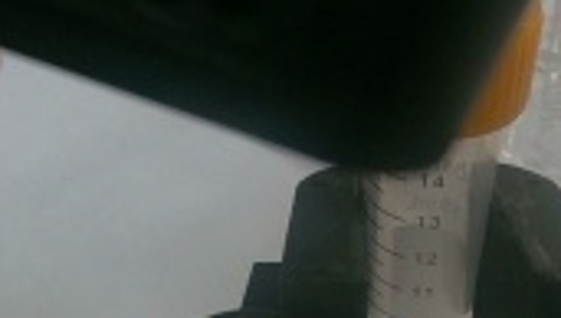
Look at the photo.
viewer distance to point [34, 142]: 0.306 m.
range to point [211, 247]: 0.248 m.
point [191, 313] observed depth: 0.227 m.
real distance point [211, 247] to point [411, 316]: 0.163 m.
